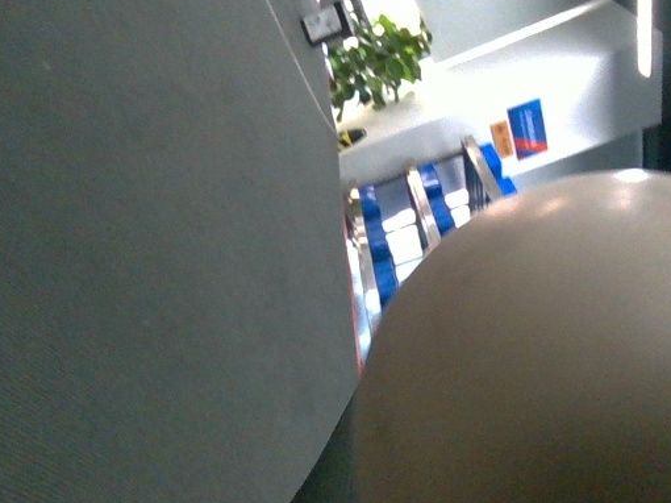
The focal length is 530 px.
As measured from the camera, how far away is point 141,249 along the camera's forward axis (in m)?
0.397

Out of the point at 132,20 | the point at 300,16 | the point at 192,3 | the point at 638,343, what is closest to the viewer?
the point at 638,343

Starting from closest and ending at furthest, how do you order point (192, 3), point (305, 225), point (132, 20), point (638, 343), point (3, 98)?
point (638, 343)
point (3, 98)
point (132, 20)
point (192, 3)
point (305, 225)

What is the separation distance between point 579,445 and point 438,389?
22 mm

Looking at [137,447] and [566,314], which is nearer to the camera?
[566,314]

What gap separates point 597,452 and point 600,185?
46mm

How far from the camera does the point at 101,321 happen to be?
12.88 inches

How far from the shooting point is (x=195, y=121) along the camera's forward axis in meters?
0.581

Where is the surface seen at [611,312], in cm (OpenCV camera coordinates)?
(3.9, 0.9, 7.2)

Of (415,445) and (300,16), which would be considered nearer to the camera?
(415,445)

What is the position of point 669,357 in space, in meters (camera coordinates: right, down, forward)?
(0.044, 0.014, 0.066)

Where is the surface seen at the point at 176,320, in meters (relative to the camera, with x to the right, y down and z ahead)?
(-0.118, 0.052, 0.408)

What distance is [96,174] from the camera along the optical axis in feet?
1.240

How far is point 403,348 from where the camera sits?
89 millimetres

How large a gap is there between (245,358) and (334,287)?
40.6 cm

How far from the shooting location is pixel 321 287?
82.1 cm

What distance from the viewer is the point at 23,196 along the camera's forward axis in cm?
30.2

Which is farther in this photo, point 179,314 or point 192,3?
point 192,3

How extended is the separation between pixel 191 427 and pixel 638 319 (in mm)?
357

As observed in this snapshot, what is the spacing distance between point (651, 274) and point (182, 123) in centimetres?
53.0

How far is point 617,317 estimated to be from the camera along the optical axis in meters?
0.071

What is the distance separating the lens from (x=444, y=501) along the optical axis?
7.6 centimetres

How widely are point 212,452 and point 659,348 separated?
37.4 cm
